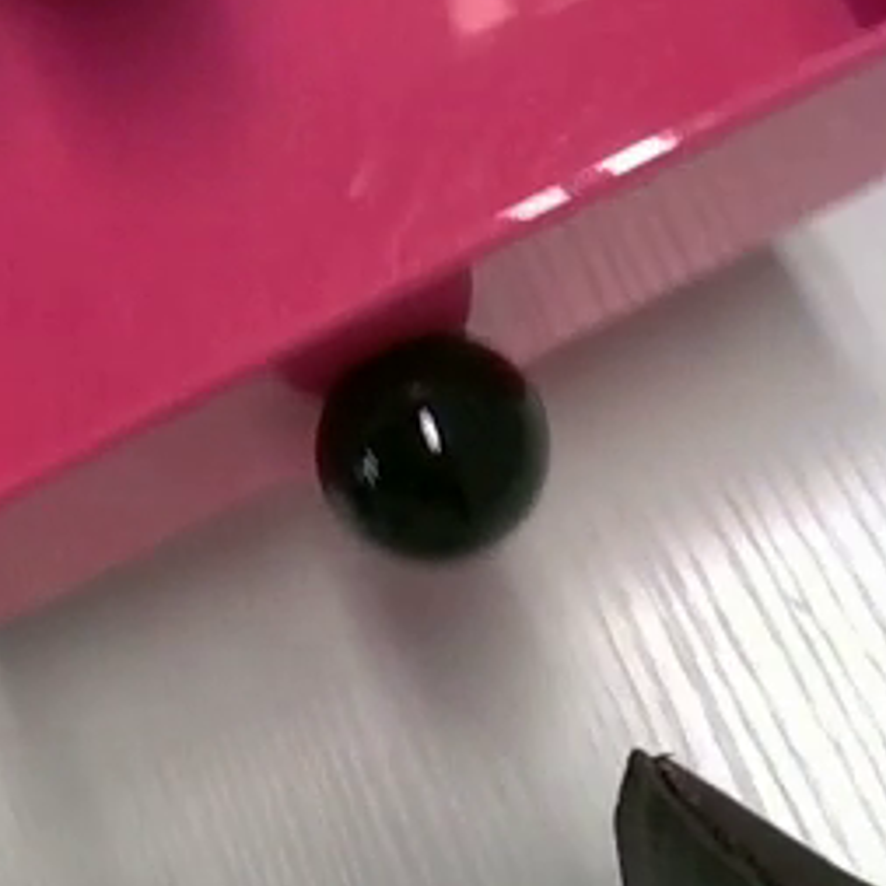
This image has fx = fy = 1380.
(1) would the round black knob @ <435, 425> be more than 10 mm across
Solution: Yes.
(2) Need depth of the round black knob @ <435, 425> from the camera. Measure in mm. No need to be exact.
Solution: ~169 mm.
